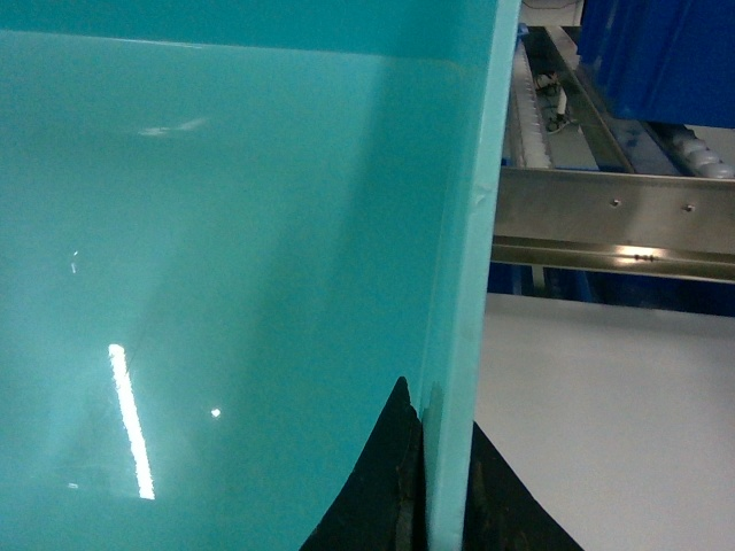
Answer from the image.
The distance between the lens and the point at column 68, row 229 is 18.5 cm.
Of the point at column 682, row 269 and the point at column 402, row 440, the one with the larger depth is the point at column 682, row 269.
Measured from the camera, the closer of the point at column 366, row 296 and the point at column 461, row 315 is the point at column 461, row 315.
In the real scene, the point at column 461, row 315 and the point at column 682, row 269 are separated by 44.5 cm, point to point.
